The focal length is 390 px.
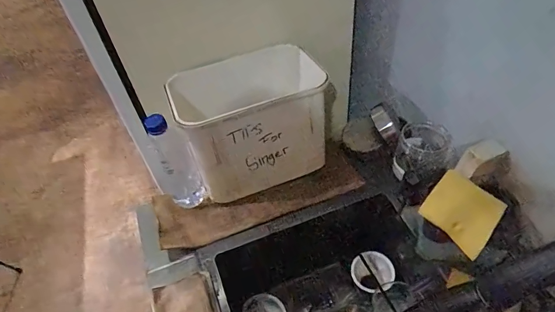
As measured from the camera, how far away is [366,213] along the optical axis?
2.407 ft

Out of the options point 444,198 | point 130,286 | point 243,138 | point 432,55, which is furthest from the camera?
point 130,286

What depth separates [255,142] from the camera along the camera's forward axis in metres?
0.685

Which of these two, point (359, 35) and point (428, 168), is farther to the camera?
point (359, 35)

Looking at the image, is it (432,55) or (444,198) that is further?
(432,55)

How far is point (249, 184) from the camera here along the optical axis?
0.759 meters

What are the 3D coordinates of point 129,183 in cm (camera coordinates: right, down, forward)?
(-75.6, 13.9, 197.8)

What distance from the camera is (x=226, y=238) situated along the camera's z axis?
2.339 feet

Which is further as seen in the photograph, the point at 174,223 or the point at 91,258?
the point at 91,258

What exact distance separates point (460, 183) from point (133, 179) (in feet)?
5.609

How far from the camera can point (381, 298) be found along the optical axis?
0.743 meters

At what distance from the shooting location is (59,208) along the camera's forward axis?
181.4 cm

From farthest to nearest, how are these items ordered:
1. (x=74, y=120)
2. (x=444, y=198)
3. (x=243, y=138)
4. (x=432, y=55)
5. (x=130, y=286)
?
(x=74, y=120) > (x=130, y=286) > (x=432, y=55) > (x=243, y=138) > (x=444, y=198)

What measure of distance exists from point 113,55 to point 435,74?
66.0 cm

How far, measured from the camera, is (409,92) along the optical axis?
0.893m

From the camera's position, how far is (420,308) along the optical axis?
0.723 meters

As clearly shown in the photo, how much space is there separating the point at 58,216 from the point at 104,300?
486mm

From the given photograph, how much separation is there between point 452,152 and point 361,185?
0.178 meters

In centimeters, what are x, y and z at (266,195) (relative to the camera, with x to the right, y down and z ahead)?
(-2.1, 7.8, 75.5)

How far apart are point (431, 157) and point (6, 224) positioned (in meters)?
1.896

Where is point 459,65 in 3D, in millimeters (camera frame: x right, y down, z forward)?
(392, -195, 833)

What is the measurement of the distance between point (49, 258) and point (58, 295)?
0.172 metres

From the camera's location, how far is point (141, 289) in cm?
155.5
